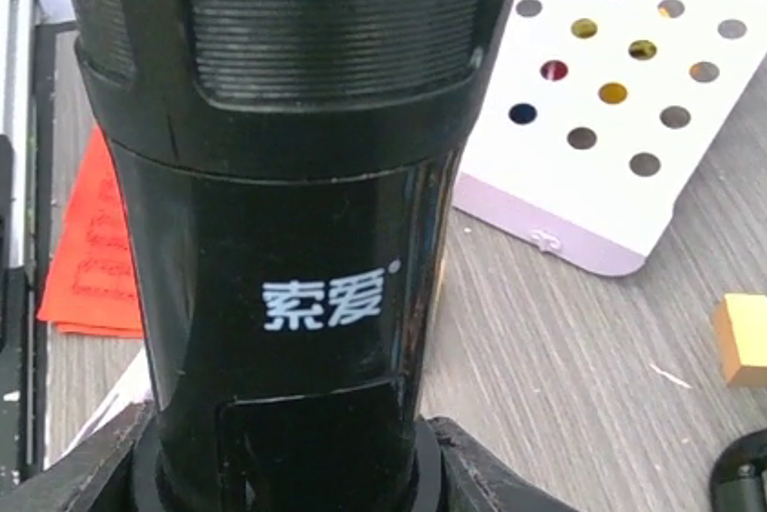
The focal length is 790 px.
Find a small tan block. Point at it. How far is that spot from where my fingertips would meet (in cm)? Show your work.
Where the fingertips would meet: pixel (290, 426), depth ≈ 14.9 cm
Small tan block: pixel (744, 316), depth ≈ 45.9 cm
Forward = object depth − fingertip depth = 45.9 − 14.9 = 31.0 cm
Right of the fingertips ≈ 25.9 cm
Down from the fingertips ≈ -2.9 cm
Straight-line distance = √(forward² + right² + down²) = √(31.0² + 25.9² + (-2.9)²) = 40.5 cm
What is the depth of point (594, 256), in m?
0.49
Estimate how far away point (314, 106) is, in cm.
6.9
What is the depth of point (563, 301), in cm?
50.1
